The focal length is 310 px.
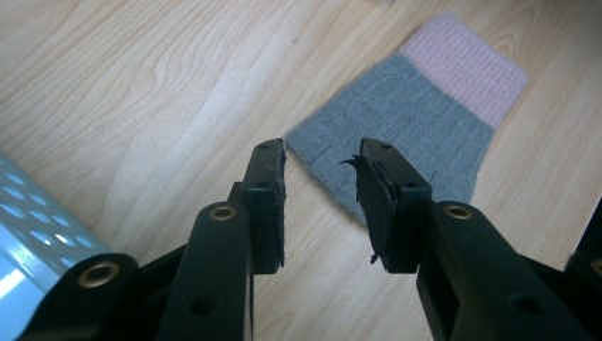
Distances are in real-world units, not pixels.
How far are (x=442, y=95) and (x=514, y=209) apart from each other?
90mm

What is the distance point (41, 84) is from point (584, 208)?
0.359 meters

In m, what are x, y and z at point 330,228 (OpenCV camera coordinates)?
(0.017, 0.034, 0.183)

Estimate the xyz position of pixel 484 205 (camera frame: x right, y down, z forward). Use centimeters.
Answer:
(12.1, 2.3, 20.2)

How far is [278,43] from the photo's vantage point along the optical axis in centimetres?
21.0

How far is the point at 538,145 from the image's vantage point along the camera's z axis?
0.721 ft

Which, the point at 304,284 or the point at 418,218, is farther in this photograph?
the point at 304,284

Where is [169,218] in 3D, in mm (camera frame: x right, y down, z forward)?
(-73, 26, 172)

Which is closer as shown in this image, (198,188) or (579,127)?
(198,188)

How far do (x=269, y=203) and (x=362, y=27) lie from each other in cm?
18.9

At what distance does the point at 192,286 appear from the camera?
0.055 m

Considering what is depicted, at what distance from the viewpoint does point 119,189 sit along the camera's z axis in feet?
0.563

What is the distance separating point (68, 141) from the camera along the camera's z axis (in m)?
0.174

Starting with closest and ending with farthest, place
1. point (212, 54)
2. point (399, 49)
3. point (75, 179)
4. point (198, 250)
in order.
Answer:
point (198, 250)
point (75, 179)
point (212, 54)
point (399, 49)

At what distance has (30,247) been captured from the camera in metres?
0.086

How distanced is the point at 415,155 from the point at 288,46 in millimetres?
111

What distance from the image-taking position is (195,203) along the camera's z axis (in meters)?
0.175

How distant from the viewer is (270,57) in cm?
20.6

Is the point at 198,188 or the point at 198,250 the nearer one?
the point at 198,250

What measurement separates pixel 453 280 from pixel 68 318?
69mm

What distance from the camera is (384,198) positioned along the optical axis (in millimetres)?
87

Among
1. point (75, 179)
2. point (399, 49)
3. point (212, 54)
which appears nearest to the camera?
point (75, 179)

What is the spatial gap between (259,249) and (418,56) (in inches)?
7.47
